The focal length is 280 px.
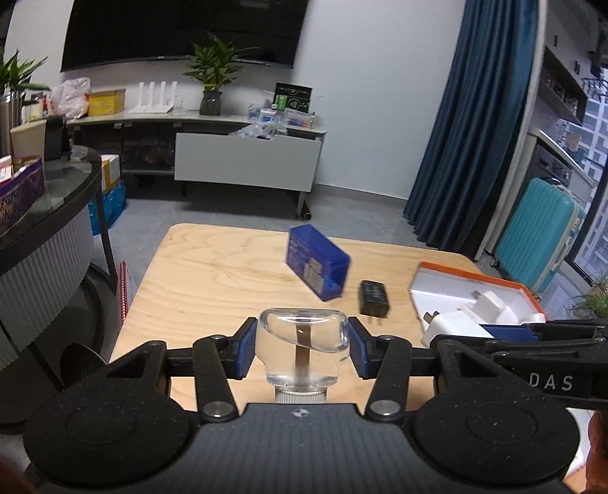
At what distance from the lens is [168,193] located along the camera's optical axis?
1.363 m

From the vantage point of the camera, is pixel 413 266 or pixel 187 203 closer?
pixel 413 266

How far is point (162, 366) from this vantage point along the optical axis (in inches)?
3.06

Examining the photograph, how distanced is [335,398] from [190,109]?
152.5 centimetres

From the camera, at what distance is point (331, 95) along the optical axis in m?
1.390

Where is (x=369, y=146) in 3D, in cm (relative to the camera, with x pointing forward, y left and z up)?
(159.5, -40.5, 68.9)

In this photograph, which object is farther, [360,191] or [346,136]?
[360,191]

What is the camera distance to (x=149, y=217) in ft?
3.769

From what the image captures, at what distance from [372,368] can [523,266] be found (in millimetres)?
1567

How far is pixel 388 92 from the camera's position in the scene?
4.536 feet

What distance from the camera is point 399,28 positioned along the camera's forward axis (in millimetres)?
1135

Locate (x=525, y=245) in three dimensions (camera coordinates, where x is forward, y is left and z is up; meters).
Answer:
(1.175, -1.195, 0.077)

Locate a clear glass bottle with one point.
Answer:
[302,342]

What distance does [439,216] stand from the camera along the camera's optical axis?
4.497 ft

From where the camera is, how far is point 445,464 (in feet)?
0.130

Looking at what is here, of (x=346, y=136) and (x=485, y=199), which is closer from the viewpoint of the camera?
(x=485, y=199)

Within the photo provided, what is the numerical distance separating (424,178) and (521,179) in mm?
652

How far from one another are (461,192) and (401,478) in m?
1.514
